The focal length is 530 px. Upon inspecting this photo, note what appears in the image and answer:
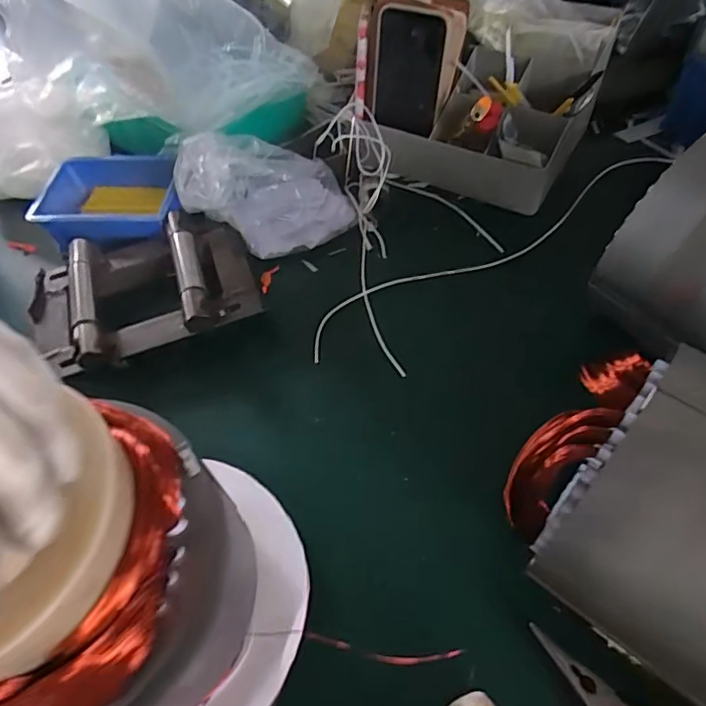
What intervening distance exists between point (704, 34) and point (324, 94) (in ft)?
1.300

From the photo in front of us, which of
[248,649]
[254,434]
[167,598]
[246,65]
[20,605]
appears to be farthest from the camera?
[246,65]

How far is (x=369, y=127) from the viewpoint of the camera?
53.0cm

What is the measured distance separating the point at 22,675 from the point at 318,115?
2.036 feet

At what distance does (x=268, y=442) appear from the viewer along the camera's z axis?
0.421 meters

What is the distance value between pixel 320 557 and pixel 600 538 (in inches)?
8.14

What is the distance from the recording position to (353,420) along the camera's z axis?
0.433 meters

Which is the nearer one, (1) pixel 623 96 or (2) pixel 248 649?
(2) pixel 248 649

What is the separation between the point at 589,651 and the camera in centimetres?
33.1

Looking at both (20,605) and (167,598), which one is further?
(167,598)

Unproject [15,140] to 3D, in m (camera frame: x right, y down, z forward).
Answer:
(-0.364, -0.230, 0.568)

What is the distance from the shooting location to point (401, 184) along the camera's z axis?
1.863 feet

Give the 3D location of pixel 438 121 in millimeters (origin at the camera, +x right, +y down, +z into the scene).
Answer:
(83, -227, 515)

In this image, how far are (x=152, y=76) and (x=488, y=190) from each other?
358 mm

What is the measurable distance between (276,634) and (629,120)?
23.55 inches

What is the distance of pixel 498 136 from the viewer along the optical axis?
18.46 inches

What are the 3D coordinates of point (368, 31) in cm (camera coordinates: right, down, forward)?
(1.5, -30.6, 50.1)

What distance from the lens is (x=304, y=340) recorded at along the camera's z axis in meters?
0.478

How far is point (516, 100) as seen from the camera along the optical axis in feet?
1.573

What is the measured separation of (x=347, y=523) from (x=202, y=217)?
32.5cm

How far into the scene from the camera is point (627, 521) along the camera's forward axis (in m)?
0.243

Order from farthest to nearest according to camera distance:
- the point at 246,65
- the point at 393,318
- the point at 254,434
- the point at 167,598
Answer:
the point at 246,65
the point at 393,318
the point at 254,434
the point at 167,598

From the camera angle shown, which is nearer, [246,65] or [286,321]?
[286,321]
